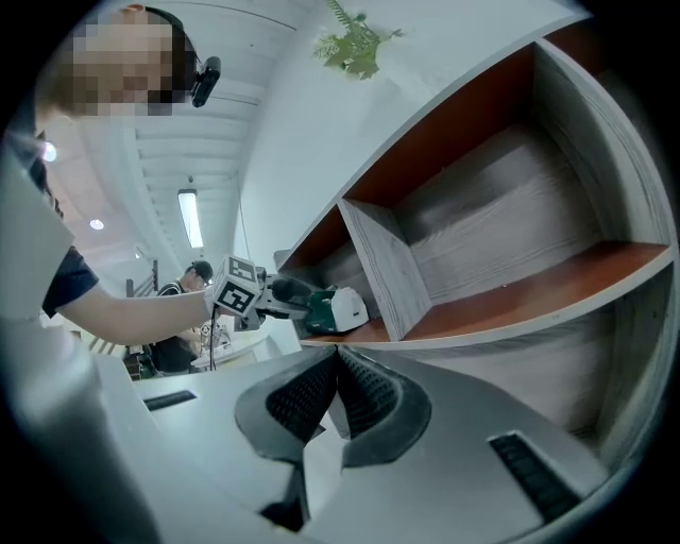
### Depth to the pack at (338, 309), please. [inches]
Roughly 12.4 inches.

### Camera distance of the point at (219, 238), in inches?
Roughly 96.4 inches.

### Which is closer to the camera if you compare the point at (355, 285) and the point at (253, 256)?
The point at (355, 285).

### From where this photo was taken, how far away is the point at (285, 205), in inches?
Roughly 25.5 inches.

